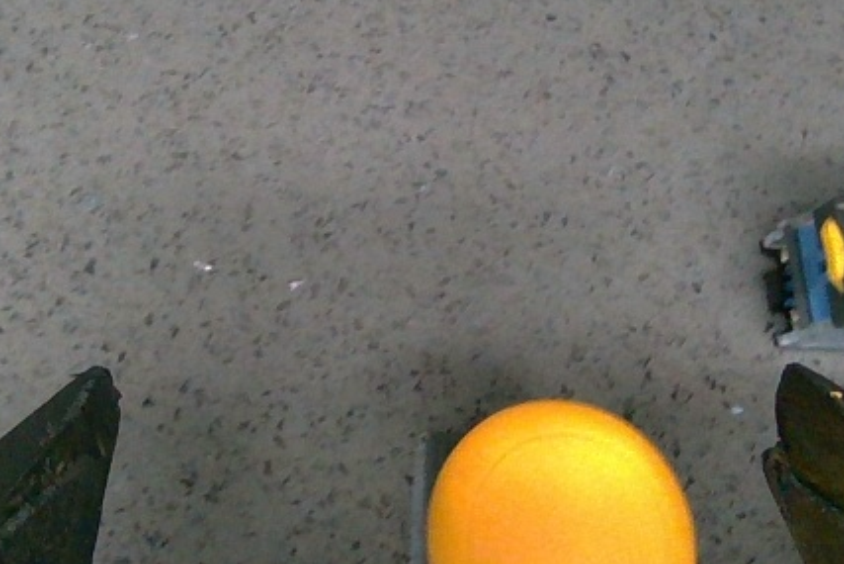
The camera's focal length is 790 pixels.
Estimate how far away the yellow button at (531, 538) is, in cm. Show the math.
True size ≈ 3.7 cm
Edges: (427, 538), (696, 538)
Size in pixels = 696 - 427 = 269 px
Depth = focal length × true size / size in pixels = 790 × 3.7 / 269 = 10.9 cm
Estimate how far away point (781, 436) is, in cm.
9.6
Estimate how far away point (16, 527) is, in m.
0.074
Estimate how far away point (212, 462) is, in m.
0.174
